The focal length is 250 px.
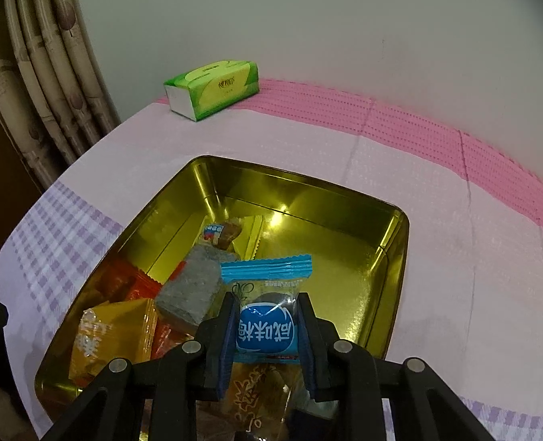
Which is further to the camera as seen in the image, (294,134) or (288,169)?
(294,134)

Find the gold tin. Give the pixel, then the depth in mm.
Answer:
(395,280), 125 mm

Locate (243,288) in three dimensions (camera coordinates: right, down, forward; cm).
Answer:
(-1.3, 3.1, 11.2)

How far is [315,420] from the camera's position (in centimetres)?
9.9

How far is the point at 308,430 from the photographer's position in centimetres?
9.5

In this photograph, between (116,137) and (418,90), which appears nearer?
(418,90)

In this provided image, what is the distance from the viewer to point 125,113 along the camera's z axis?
77.4cm

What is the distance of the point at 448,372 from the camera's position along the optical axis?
0.115 metres

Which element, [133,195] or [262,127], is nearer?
[133,195]

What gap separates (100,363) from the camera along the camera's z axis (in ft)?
0.326

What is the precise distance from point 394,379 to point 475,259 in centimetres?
18.5

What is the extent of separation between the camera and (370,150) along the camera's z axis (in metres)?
0.268

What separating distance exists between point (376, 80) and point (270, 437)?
458 mm

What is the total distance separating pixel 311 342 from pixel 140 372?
60 mm

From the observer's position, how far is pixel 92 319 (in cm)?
10.9

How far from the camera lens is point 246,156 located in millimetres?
272

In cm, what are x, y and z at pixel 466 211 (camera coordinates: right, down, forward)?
(20.7, -1.3, 20.3)

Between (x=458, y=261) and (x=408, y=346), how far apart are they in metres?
0.094
